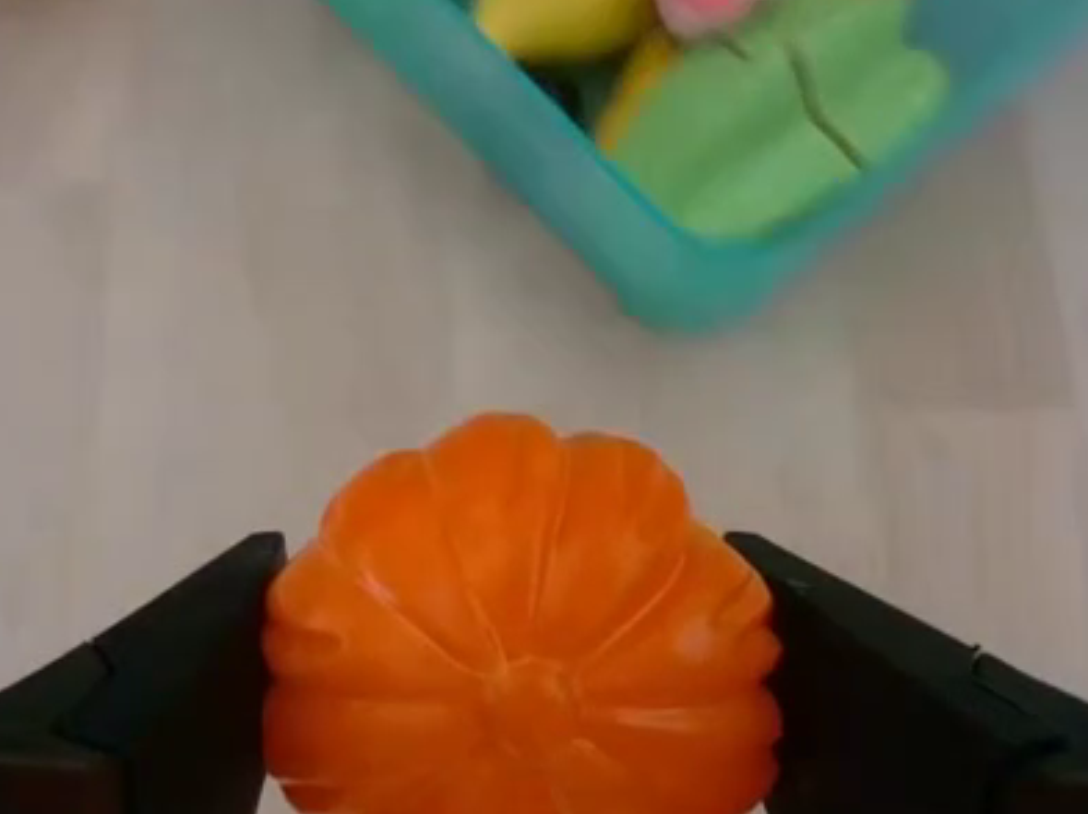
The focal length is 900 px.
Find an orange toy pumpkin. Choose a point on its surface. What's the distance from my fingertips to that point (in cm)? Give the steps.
Where the fingertips would meet: at (509, 581), depth ≈ 11.0 cm
Orange toy pumpkin: at (524, 721), depth ≈ 7.5 cm
Forward = object depth - fingertip depth = 7.5 - 11.0 = -3.5 cm
Right of the fingertips ≈ -0.2 cm
Down from the fingertips ≈ 0.6 cm
Straight-line distance = √(forward² + right² + down²) = √((-3.5)² + (-0.2)² + 0.6²) = 3.6 cm
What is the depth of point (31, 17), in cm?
26.3
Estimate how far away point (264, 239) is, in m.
0.234
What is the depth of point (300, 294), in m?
0.229
